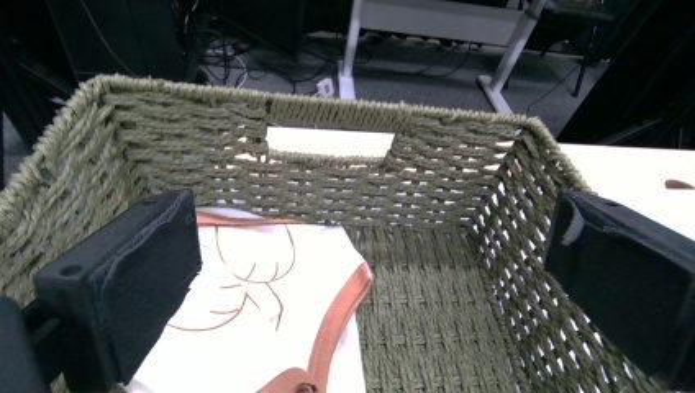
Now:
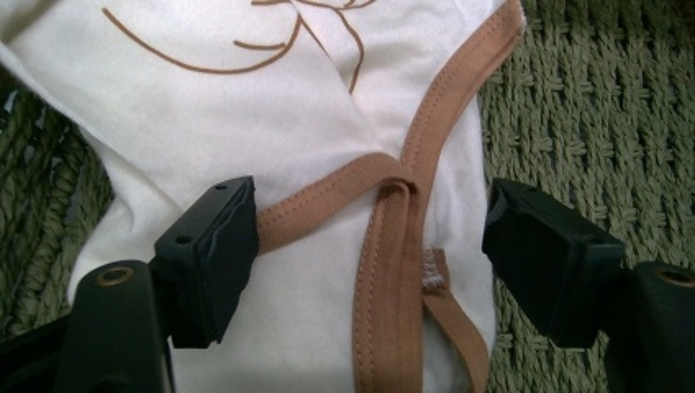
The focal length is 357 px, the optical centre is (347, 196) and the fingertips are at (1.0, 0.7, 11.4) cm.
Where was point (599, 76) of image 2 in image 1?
[426, 291]
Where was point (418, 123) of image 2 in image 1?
[317, 343]
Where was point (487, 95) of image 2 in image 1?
[362, 313]
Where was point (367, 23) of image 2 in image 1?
[284, 288]
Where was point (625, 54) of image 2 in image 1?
[440, 275]
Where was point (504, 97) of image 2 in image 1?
[372, 312]
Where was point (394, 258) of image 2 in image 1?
out of view
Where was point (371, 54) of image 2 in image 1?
[287, 306]
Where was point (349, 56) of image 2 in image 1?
[274, 310]
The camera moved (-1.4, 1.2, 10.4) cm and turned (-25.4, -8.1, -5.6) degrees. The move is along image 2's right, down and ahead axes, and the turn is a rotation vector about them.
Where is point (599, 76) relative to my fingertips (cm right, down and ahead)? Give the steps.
Same point in image 1: (426, 291)
Lens distortion: small
Without the rotation = (426, 291) rotated by (25.4, 8.1, 5.6) degrees = (477, 140)
Shift in x = 477 - 599 = -122 px
Pixels from centre = 477 - 347 = 130 px
Depth = (focal length * move right - pixels from centre * move ahead) / shift = (357 * (-1.4) - 130 * 10.4) / (-122) = (-499.8 - 1352) / (-122) = -1851.8 / (-122) = 15.2 cm
Right of the camera ~ 10.9 cm
Down from the camera ~ -5.2 cm
From the fingertips = (right, down, depth) - fingertips = (10.9, -5.2, 15.2) - (1.0, 0.7, 11.4) = (9.9, -5.9, 3.8) cm
Would the fingertips close on that exact spot? no
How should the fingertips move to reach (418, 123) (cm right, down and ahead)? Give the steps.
Same point in image 1: (317, 343)
Lens distortion: small
Without the rotation = (317, 343) rotated by (25.4, 8.1, 5.6) degrees = (363, 176)
Shift in x = 363 - 418 = -55 px
Pixels from centre = 363 - 347 = 16 px
Depth = (focal length * move right - pixels from centre * move ahead) / shift = (357 * (-1.4) - 16 * 10.4) / (-55) = (-499.8 - 166.4) / (-55) = -666.2 / (-55) = 12.1 cm
Right of the camera = (x - centre x) * depth / focal length = (418 - 347) * 12.1 / 357 = 2.4 cm
Down from the camera = (y - centre y) * depth / focal length = (123 - 196) * 12.1 / 357 = -2.5 cm
From the fingertips = (right, down, depth) - fingertips = (2.4, -2.5, 12.1) - (1.0, 0.7, 11.4) = (1.4, -3.2, 0.7) cm
Would the fingertips close on that exact spot? no
